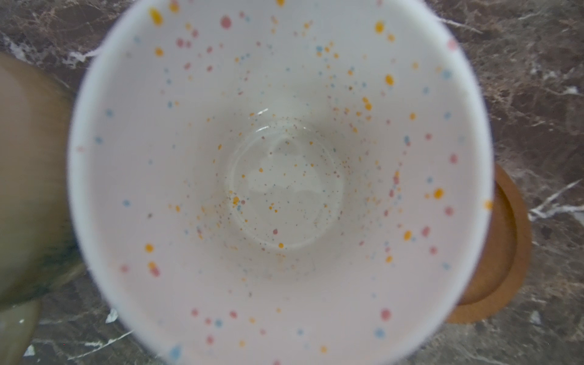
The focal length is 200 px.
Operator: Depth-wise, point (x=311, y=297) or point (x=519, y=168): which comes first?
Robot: point (x=311, y=297)
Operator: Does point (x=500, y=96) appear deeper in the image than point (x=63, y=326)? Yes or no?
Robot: yes
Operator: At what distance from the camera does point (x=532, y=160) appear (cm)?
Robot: about 15.4 centimeters
